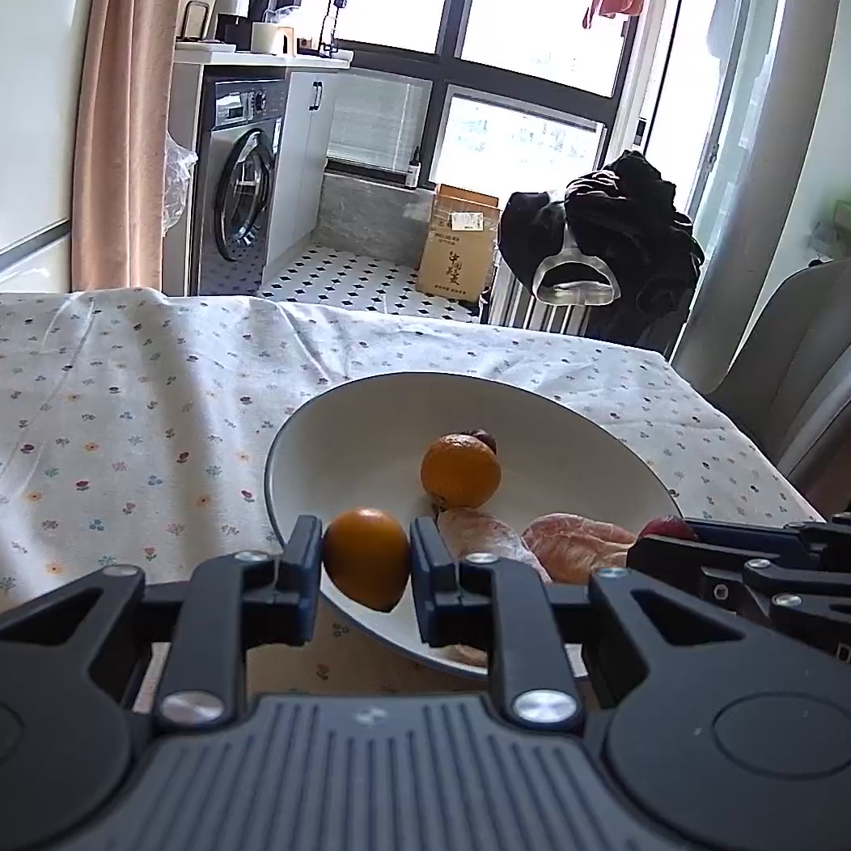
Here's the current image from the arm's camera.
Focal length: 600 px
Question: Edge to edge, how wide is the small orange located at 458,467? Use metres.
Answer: 0.039 m

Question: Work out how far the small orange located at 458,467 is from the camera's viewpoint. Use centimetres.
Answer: 28.4 cm

